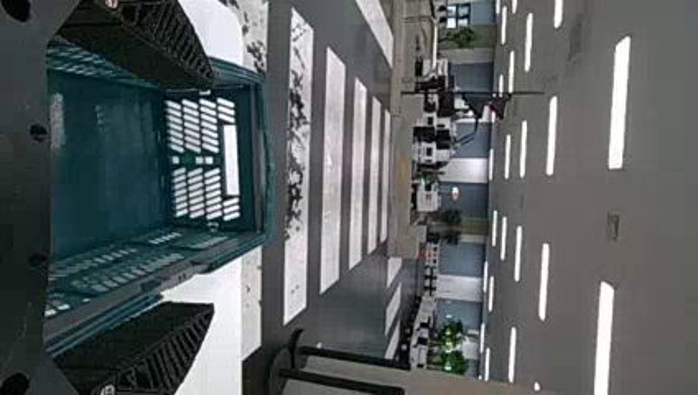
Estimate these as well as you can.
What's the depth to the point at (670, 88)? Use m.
Roughly 2.72 m

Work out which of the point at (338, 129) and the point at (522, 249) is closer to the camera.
The point at (338, 129)

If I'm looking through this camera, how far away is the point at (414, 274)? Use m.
Roughly 11.68 m

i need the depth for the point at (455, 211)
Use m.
Roughly 14.24 m

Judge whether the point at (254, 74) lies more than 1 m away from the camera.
No

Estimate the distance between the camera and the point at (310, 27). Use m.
Roughly 2.78 m

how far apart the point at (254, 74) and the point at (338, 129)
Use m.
Roughly 3.22 m

